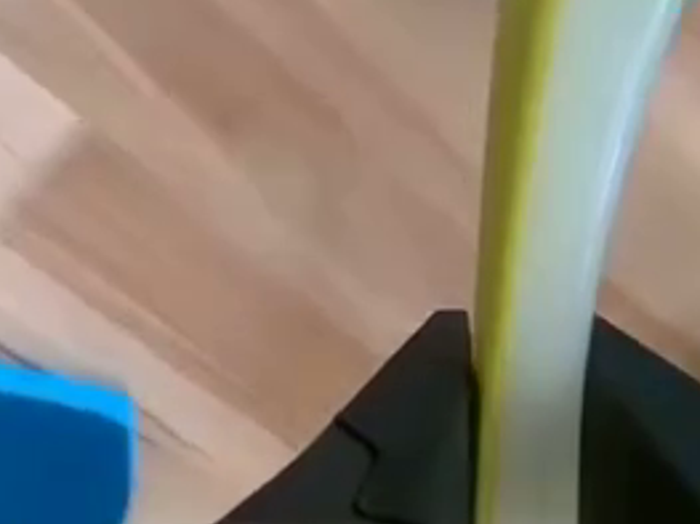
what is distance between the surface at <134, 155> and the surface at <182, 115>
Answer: 0.013 meters
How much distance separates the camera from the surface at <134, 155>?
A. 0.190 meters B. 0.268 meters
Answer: A.
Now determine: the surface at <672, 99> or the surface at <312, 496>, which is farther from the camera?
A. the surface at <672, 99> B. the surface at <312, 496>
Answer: A.
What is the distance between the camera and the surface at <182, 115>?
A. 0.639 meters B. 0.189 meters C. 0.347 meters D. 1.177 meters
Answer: B.
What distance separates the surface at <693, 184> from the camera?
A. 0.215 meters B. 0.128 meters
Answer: A.
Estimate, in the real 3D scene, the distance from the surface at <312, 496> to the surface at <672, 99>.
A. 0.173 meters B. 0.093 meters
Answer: A.
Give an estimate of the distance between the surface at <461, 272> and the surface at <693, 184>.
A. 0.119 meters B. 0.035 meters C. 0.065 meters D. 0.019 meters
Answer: C.
